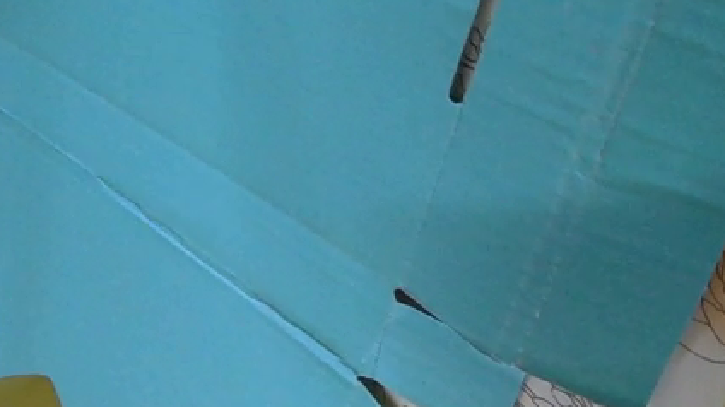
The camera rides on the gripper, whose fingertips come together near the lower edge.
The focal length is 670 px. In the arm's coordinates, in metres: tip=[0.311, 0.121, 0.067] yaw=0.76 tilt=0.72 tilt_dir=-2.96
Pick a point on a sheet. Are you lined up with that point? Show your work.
Sheet: pixel (349, 47)
Where the gripper would land if it went straight down: (548, 306)
Offset right in the picture ≈ -0.049 m
Offset up in the picture ≈ 0.055 m
Picture right, in the arm's axes = (cos(yaw), sin(yaw)) = (cos(0.76), sin(0.76)) = (0.725, 0.689)
Picture up, in the arm's axes = (-sin(yaw), cos(yaw)) = (-0.689, 0.725)
Move = offset right × picture right + offset up × picture up = -0.049 × (0.725, 0.689) + 0.055 × (-0.689, 0.725) = (-0.073, 0.006) m
Target = tip + move = (0.311, 0.121) + (-0.073, 0.006) = (0.238, 0.127) m
Distance to move = √((-0.073)² + 0.006²) = 0.073 m
Lined up (within 0.02 m)? 0.073 ≥ 0.02, so no
